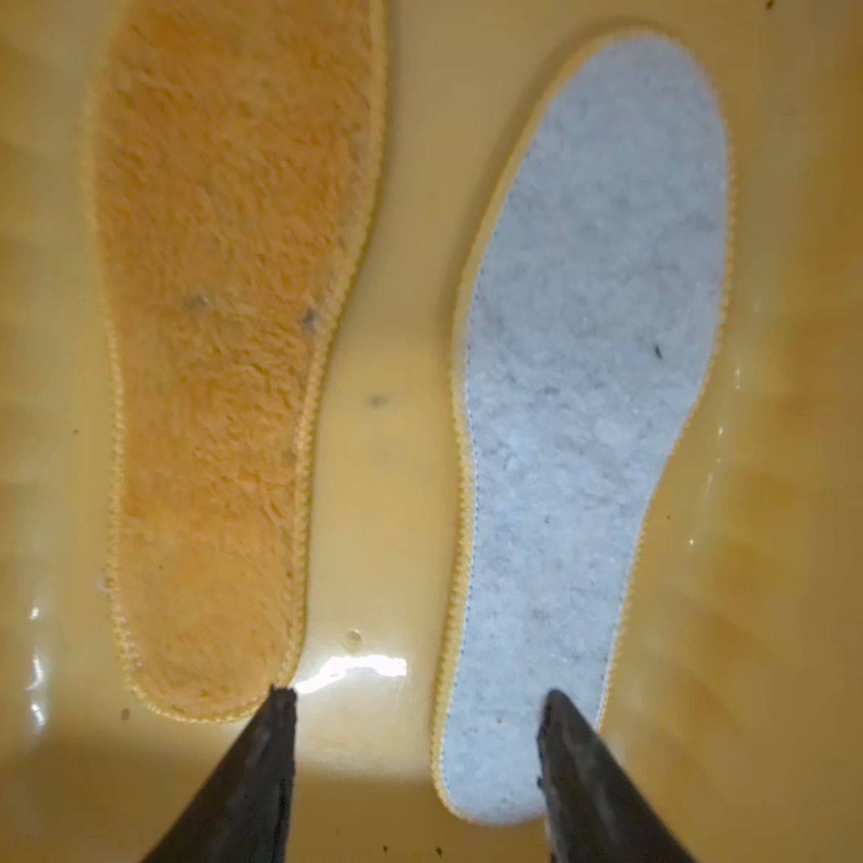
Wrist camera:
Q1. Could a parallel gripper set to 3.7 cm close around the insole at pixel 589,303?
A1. no

